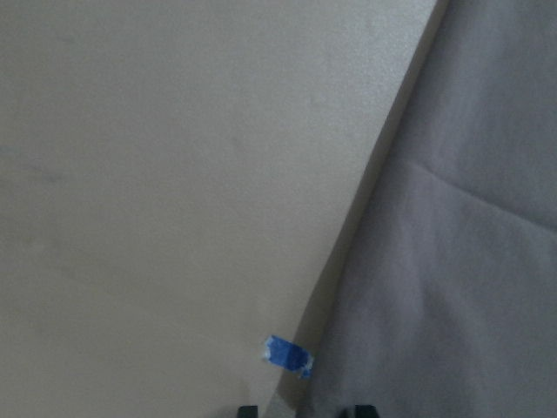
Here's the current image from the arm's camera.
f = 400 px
Query: How do the point at (17, 320) and the point at (389, 166) compare, which is closer to the camera?
Result: the point at (17, 320)
Query: need distance the point at (17, 320) to the point at (447, 155)
(in centimetres)
Result: approximately 18.7 cm
Query: How much distance separates the camera from the point at (176, 239), in centimetres?
Result: approximately 15.2 cm
Query: Tell me the distance from the viewpoint to the point at (147, 148). (in centimetres)
Result: approximately 14.7 cm
Query: Determine whether the point at (399, 28) is positioned at a distance of less than 30 cm from the camera. (Y/N)
Result: Y
Query: Depth-wise, which is further back, the point at (447, 155) or the point at (139, 165)?
Result: the point at (447, 155)
Query: distance from the point at (147, 148) to the point at (399, 28), in centimetres?
Result: approximately 11.6 cm
